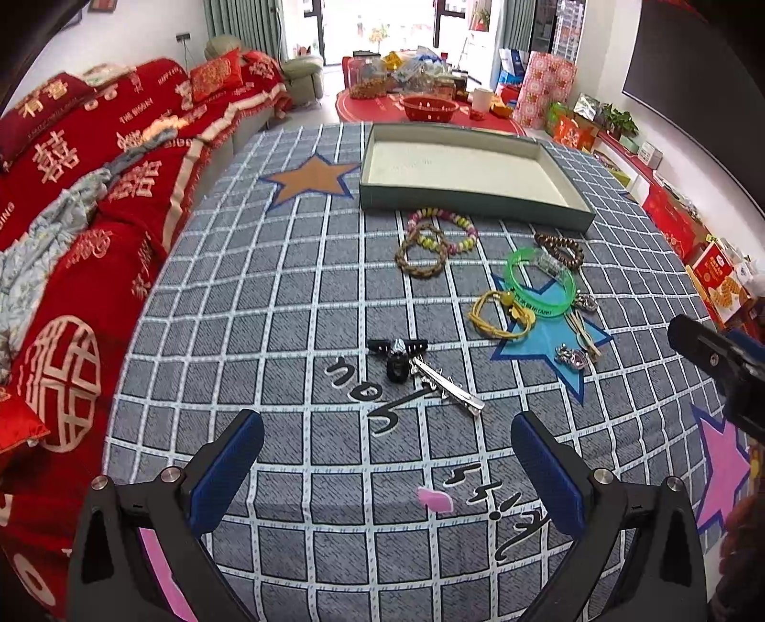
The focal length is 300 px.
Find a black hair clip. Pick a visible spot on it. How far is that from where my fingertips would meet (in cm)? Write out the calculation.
Where the fingertips would meet: pixel (385, 404), depth ≈ 13.1 cm
Black hair clip: pixel (399, 350), depth ≈ 20.0 cm
Forward = object depth - fingertip depth = 20.0 - 13.1 = 6.9 cm
Right of the fingertips ≈ 1.0 cm
Down from the fingertips ≈ -1.9 cm
Total distance = √(forward² + right² + down²) = √(6.9² + 1.0² + (-1.9)²) = 7.2 cm
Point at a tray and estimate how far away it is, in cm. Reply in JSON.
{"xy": [415, 165], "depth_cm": 36.0}
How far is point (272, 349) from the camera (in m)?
0.219
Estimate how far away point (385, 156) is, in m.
0.377
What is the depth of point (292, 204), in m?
0.318
